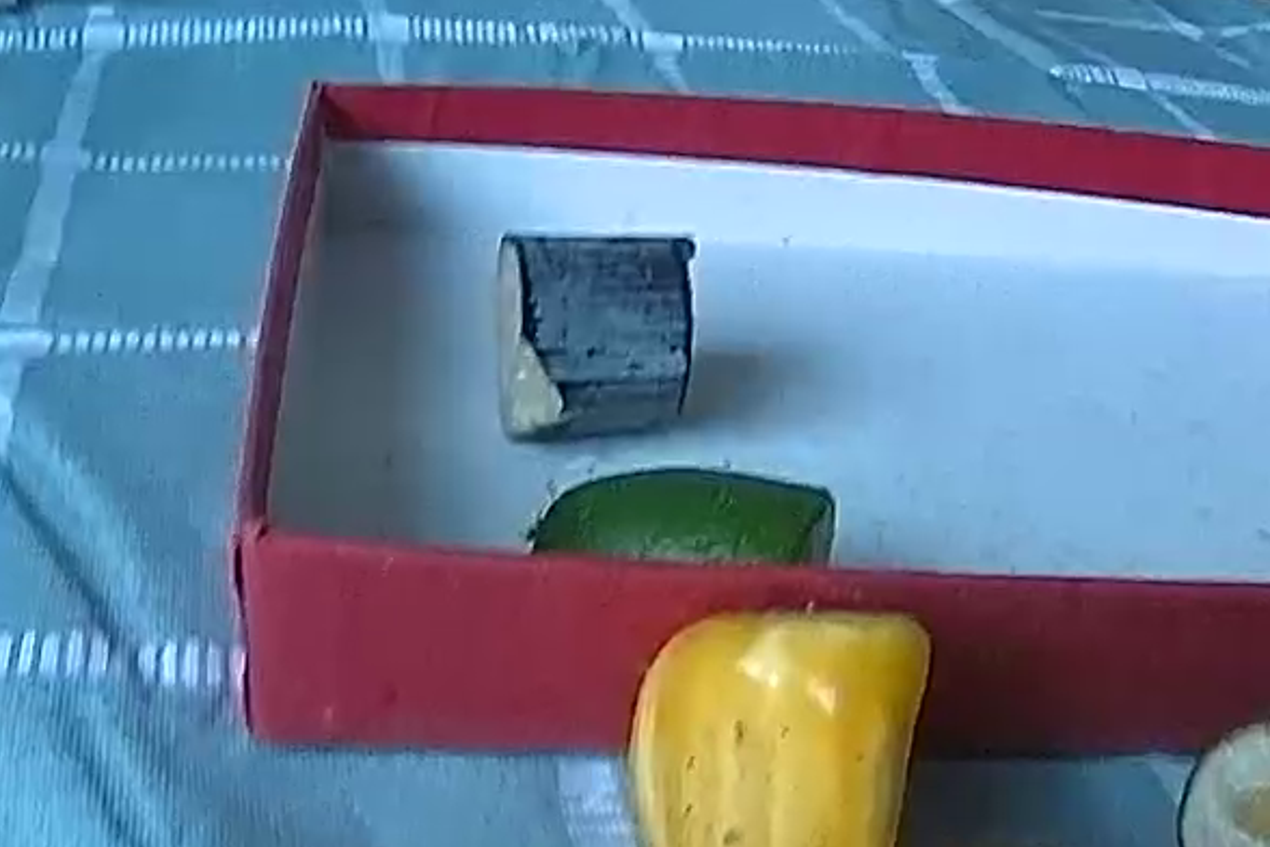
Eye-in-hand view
[request] Left or right: which way does the eggplant chunk travel to reach the red-walled white tray at pixel <1005, 632> in this shot?
[reply] Right.
[request] In terms of width, is the eggplant chunk smaller than 2 cm? (yes/no)
[reply] No.
[request] The red-walled white tray at pixel <1005, 632> stays where it is. Does the eggplant chunk need to move up or down in the image to get there?
[reply] Down.
